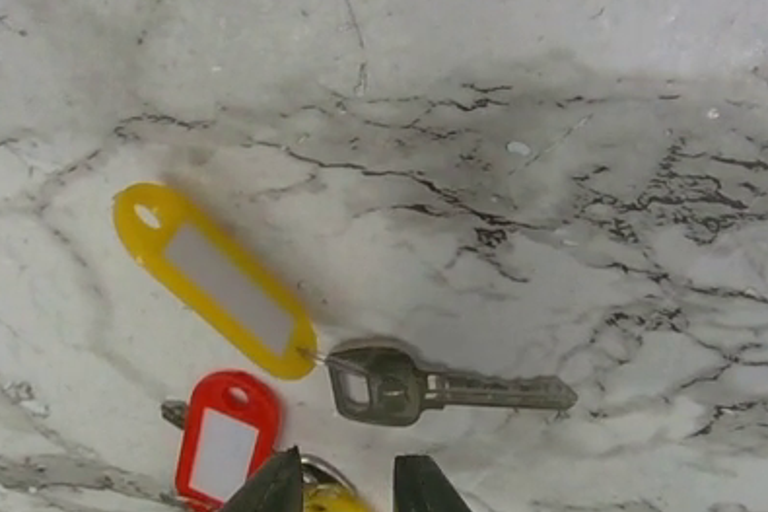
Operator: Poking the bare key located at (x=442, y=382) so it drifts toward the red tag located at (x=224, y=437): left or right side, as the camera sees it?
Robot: right
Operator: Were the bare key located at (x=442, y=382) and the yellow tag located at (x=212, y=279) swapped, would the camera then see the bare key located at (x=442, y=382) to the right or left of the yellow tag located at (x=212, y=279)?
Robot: left
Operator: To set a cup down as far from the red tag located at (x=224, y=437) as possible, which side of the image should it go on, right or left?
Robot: right
